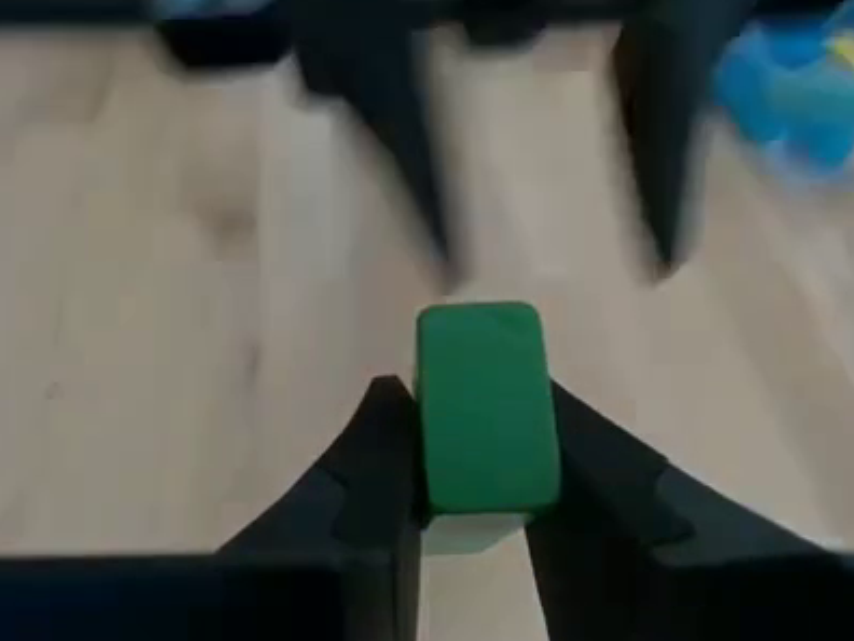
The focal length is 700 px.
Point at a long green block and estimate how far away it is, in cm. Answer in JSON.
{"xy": [484, 402], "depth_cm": 7.8}
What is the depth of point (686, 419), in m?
0.315
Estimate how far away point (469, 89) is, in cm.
45.5
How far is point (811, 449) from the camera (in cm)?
30.9
